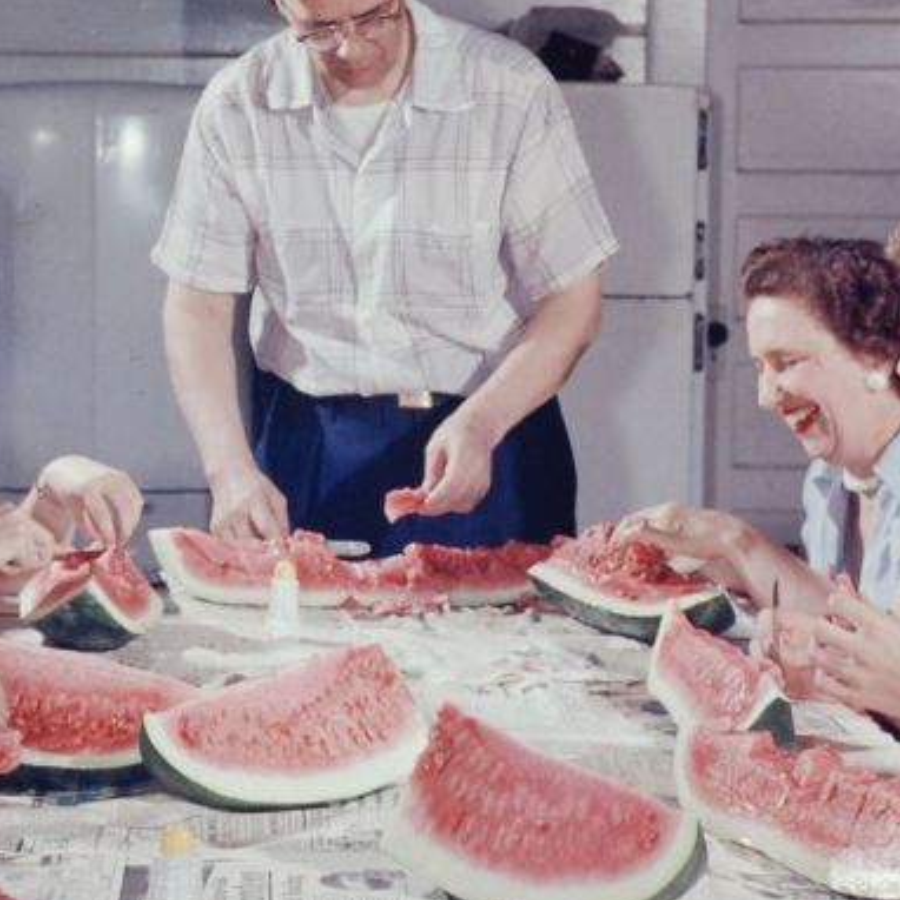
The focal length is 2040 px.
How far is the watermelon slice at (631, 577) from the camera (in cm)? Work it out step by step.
Opposite edges: (553, 548), (726, 631)
Real size: about 31.5 cm
Size in the image = sqrt((726 - 553)^2 + (631 - 548)^2) = 192 px
Depth = focal length * real size / size in the image = 2040 * 31.5 / 192 = 334.7 cm
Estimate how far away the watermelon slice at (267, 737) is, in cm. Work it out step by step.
Opposite edges: (160, 781), (421, 698)
Real size: about 33.1 cm
Size in the image = sqrt((421 - 160)^2 + (781 - 698)^2) = 274 px
Depth = focal length * real size / size in the image = 2040 * 33.1 / 274 = 246.4 cm
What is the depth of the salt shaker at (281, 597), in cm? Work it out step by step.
Opposite edges: (285, 556), (282, 638)
Real size: about 13.5 cm
Size in the image = sqrt((285 - 282)^2 + (638 - 556)^2) = 82 px
Depth = focal length * real size / size in the image = 2040 * 13.5 / 82 = 335.9 cm
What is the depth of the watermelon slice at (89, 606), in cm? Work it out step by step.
Opposite edges: (18, 601), (160, 601)
Real size: about 22.7 cm
Size in the image = 160 - 18 = 142 px
Depth = focal length * real size / size in the image = 2040 * 22.7 / 142 = 326.1 cm
